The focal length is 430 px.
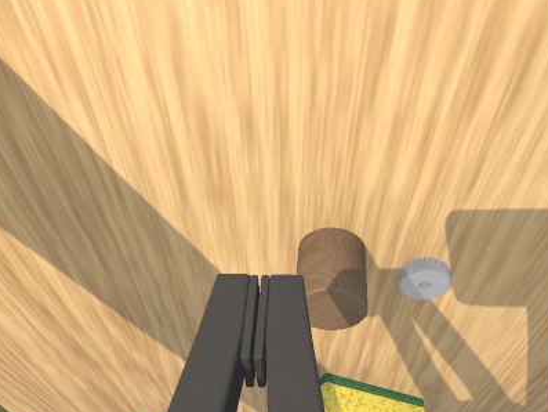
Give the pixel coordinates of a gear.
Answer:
(424,278)

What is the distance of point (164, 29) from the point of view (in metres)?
0.155

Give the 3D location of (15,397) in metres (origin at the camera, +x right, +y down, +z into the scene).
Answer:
(-0.247, 0.184, 0.415)

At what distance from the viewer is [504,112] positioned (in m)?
0.159

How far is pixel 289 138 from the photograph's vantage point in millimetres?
178

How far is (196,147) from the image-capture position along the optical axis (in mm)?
187

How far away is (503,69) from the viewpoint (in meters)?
0.149

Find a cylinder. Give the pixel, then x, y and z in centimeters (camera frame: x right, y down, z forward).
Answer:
(333, 278), at (2.6, 3.2, 18.6)

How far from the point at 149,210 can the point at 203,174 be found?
0.039m

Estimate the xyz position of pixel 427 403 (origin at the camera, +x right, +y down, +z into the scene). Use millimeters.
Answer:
(129, 165, 341)

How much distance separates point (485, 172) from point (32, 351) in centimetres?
34.6

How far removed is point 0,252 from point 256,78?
187mm

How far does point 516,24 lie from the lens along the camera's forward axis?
13.9 centimetres

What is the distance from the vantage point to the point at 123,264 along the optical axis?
9.80 inches

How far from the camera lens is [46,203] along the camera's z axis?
0.724 ft
